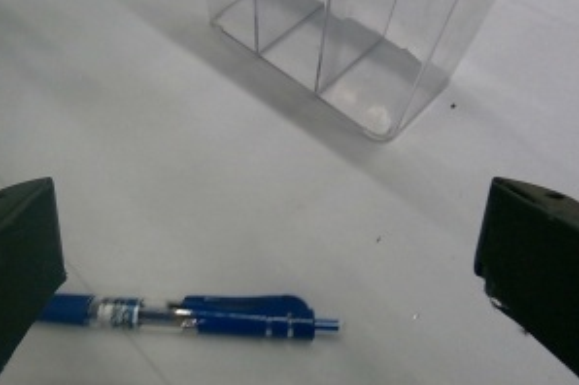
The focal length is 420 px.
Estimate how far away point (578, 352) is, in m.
0.070
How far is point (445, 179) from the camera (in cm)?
18.7
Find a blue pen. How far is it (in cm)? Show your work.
Position in the image: (276, 317)
Opposite edges: (190, 329), (191, 296)
Size in pixels = sqrt((191 - 190)**2 + (329 - 296)**2) = 33 px
Physical size ~ 1.2 cm
Depth = focal length * physical size / size in pixels = 420 * 1.2 / 33 = 15.3 cm
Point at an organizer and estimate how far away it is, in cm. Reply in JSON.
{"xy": [356, 8], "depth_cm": 16.4}
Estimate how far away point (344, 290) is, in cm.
16.6
